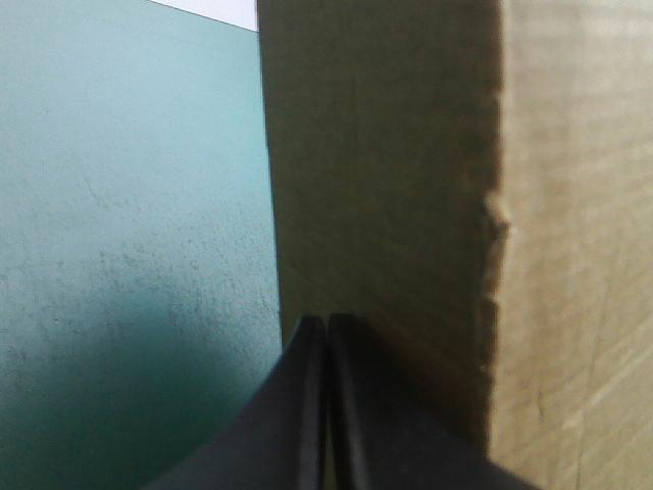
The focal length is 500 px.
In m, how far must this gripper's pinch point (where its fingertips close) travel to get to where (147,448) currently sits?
0.293

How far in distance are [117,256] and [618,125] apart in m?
0.393

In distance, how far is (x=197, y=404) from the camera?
0.392m

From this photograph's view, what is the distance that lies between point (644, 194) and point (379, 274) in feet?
0.162

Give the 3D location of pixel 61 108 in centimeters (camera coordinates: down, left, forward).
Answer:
(-9.6, 22.6, 44.1)

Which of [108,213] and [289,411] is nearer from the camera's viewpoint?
[289,411]

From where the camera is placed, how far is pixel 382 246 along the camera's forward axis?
0.098 m

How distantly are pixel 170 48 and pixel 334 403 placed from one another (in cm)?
54.5

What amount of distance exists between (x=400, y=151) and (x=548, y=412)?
0.053 metres

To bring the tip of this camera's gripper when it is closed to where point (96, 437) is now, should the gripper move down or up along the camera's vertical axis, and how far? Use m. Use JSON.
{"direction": "down", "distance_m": 0.113}

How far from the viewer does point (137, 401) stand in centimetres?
36.4

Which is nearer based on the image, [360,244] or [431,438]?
[431,438]

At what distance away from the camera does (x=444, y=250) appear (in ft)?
0.265

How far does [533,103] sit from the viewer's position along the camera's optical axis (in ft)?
0.226

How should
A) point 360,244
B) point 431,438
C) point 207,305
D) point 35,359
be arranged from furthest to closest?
point 207,305, point 35,359, point 360,244, point 431,438

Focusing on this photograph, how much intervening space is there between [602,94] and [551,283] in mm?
30

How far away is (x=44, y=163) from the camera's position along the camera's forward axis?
0.407 metres

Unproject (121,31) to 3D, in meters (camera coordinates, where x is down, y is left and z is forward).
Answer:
(-0.197, 0.209, 0.531)

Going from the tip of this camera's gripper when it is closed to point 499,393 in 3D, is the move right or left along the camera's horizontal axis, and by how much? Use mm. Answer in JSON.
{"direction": "right", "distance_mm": 26}

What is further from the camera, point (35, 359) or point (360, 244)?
point (35, 359)

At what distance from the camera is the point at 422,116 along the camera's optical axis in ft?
0.266

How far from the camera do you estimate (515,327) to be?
0.078 meters

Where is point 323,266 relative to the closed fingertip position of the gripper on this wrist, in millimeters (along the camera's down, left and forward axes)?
(-20, 1, 8)

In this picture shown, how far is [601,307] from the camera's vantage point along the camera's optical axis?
91 mm

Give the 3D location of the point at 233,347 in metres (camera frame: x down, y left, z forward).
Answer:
(0.109, 0.077, 0.433)

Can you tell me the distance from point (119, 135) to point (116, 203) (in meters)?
0.075

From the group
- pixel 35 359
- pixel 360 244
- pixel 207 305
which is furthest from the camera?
pixel 207 305
